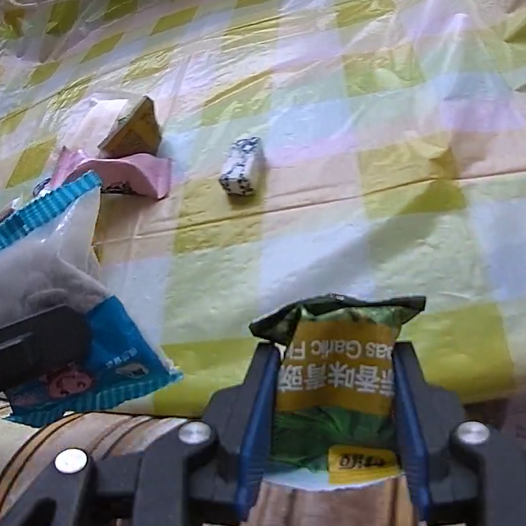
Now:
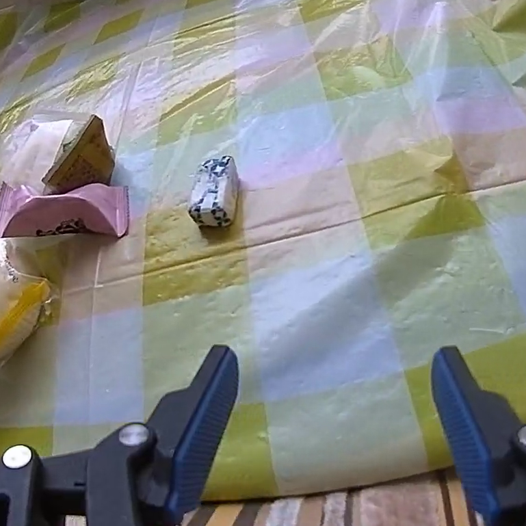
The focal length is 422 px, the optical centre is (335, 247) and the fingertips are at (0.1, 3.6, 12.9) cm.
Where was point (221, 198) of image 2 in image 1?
[247, 171]
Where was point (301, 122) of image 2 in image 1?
[324, 113]
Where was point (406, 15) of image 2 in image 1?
[430, 24]
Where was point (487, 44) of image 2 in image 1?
[495, 53]
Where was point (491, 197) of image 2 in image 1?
[477, 185]
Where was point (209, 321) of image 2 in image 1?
[225, 270]
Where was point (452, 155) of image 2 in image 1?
[448, 148]
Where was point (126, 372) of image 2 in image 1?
[151, 308]
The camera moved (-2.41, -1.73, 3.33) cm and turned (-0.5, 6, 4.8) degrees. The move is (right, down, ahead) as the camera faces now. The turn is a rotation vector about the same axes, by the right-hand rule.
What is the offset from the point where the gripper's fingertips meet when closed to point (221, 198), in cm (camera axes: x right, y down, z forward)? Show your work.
Match in image 1: (247, 171)
Lens distortion: small
With the camera's turn undone = (247, 171) rotated by (0.5, -6, -4.8) degrees = (193, 175)
Disparity in x = 193 − 221 = -28 px
Pixels from centre = 193 − 335 = -142 px
Depth = (focal length × move right − pixels from centre × move ahead) / disparity = (422 × (-2.41) − (-142) × 3.33) / (-28) = (-1017.02 − (-472.86)) / (-28) = -544.16 / (-28) = 19.4 cm
Right of the camera = (x − centre x) × depth / focal length = (221 − 335) × 19.4 / 422 = -5.2 cm
Down from the camera = (y − centre y) × depth / focal length = (198 − 247) × 19.4 / 422 = -2.3 cm
From the fingertips = (right, down, depth) − fingertips = (-5.2, -2.3, 19.4) − (0.1, 3.6, 12.9) = (-5.3, -5.9, 6.5) cm
Is that point where the fingertips would close? no
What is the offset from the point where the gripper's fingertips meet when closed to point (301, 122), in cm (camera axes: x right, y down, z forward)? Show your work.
Match in image 1: (324, 113)
Lens distortion: small
With the camera's turn undone = (324, 113) rotated by (0.5, -6, -4.8) degrees = (268, 111)
Disparity in x = 268 − 301 = -33 px
Pixels from centre = 268 − 335 = -67 px
Depth = (focal length × move right − pixels from centre × move ahead) / disparity = (422 × (-2.41) − (-67) × 3.33) / (-33) = (-1017.02 − (-223.11)) / (-33) = -793.91 / (-33) = 24.1 cm
Right of the camera ≈ -2.0 cm
Down from the camera ≈ -7.5 cm
From the fingertips = (right, down, depth) − fingertips = (-2.0, -7.5, 24.1) − (0.1, 3.6, 12.9) = (-2.1, -11.1, 11.2) cm
Is that point where the fingertips would close? no
